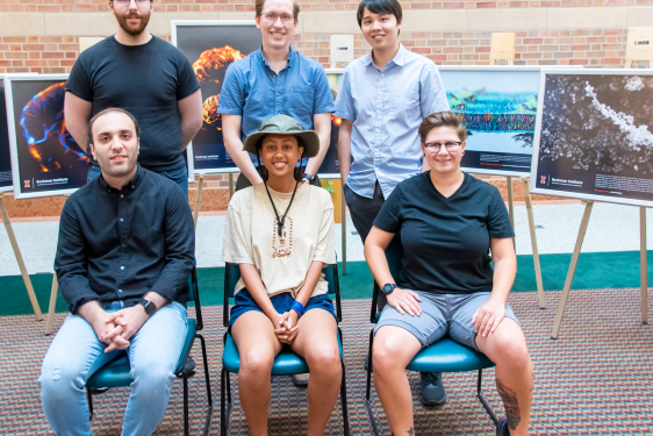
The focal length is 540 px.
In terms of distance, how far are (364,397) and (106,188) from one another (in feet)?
4.73

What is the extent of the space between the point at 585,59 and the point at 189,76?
4667mm

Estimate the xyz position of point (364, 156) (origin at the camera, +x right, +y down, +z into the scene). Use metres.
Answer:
(0.17, -0.28, 2.50)

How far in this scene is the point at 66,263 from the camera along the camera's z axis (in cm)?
194

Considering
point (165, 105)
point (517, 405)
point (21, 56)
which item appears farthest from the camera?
point (21, 56)

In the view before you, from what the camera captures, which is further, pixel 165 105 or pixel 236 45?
pixel 236 45

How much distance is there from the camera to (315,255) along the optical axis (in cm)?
210

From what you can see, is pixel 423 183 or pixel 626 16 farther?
pixel 626 16

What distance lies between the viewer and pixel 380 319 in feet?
6.81

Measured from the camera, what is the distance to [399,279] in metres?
2.26

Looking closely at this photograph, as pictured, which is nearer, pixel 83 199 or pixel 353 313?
pixel 83 199

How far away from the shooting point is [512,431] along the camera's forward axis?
1.92 meters

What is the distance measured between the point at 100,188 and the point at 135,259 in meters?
0.30

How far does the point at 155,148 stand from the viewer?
2.39 metres

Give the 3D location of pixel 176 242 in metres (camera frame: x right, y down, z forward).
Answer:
(-0.57, 0.09, 2.02)

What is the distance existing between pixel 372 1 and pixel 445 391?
1.75 meters

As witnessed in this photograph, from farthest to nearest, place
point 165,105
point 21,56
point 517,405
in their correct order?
point 21,56 → point 165,105 → point 517,405

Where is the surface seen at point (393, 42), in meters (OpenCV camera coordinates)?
(0.28, -0.76, 2.35)

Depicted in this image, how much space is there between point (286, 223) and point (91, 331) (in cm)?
80

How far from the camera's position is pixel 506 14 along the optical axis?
5.48 metres

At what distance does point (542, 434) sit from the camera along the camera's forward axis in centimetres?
224

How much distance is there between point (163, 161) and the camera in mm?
2438

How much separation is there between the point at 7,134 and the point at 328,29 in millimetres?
3230
